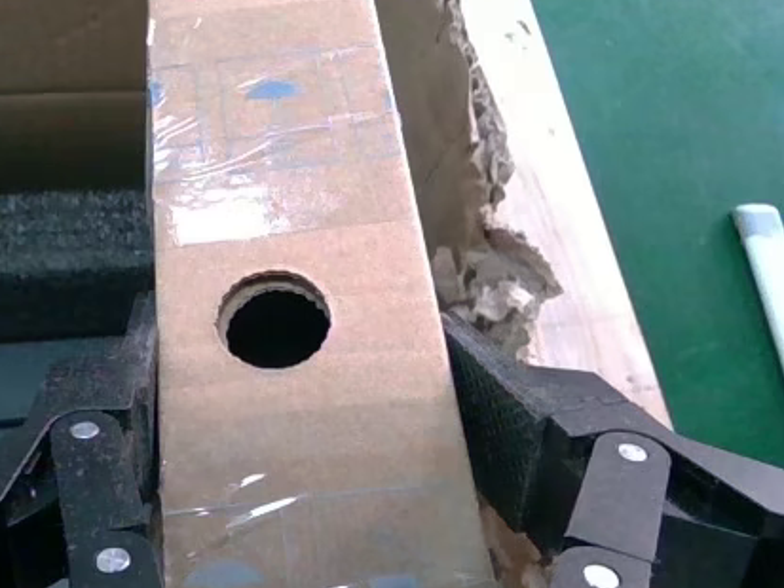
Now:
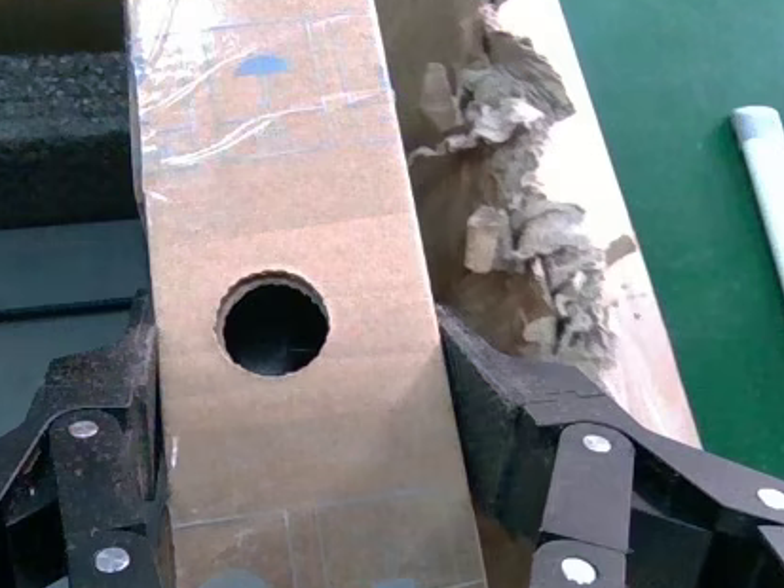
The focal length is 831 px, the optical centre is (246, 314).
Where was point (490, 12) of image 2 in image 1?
[489, 211]
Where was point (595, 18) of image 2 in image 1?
[599, 116]
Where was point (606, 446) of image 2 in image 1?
on the gripper
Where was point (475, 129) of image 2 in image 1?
[476, 307]
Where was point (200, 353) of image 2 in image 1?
moved
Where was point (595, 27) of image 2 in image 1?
[599, 125]
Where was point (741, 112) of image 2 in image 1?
[742, 210]
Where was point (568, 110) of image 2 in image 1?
[556, 291]
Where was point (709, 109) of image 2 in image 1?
[711, 205]
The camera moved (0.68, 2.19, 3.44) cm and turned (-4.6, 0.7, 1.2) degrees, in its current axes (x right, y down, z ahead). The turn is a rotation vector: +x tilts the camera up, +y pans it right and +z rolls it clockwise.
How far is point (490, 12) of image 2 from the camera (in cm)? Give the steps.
Same point in image 1: (489, 211)
Lens distortion: small
Without the rotation = (489, 211) rotated by (4.6, -0.7, -1.2) degrees = (478, 138)
Parallax in y = 138 − 12 = 126 px
Pixels from centre = 138 − 314 = -176 px
Depth = (focal length × move down − pixels from centre × move ahead) / parallax = (831 × 2.19 − (-176) × 3.44) / 126 = (1819.89 − (-605.44)) / 126 = 2425.33 / 126 = 19.2 cm
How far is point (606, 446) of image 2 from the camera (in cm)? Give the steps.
Same point in image 1: it moves with the camera, so can't triangulate
Estimated depth ≈ 11.0 cm
